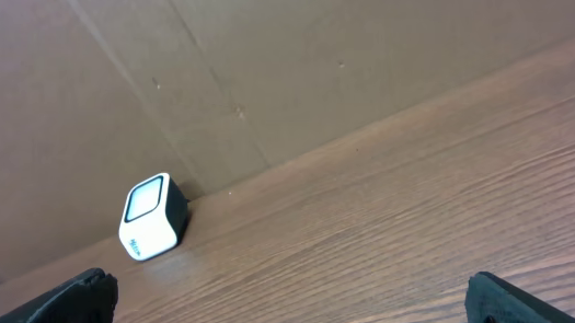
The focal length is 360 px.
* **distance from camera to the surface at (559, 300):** 23.5 cm
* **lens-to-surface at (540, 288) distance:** 24.7 cm
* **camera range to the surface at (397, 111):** 60.3 cm
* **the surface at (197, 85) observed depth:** 61.3 cm
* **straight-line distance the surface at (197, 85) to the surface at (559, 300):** 55.5 cm
